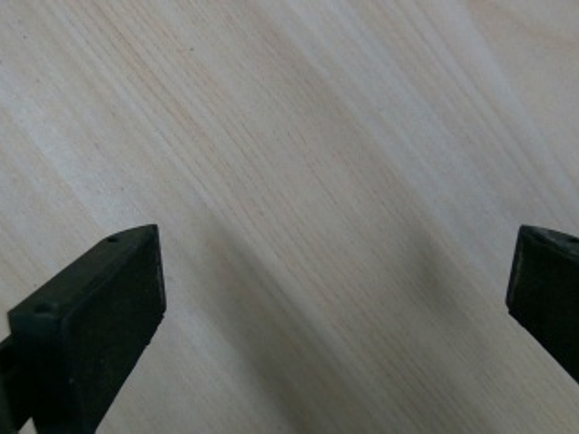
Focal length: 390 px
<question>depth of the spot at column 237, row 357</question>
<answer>0.118 m</answer>
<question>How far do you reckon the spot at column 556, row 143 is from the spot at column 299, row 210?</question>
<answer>0.082 m</answer>
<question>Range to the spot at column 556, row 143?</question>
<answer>0.119 m</answer>
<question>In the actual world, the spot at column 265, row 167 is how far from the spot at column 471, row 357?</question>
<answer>0.085 m</answer>
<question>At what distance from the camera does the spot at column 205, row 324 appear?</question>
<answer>0.118 m</answer>
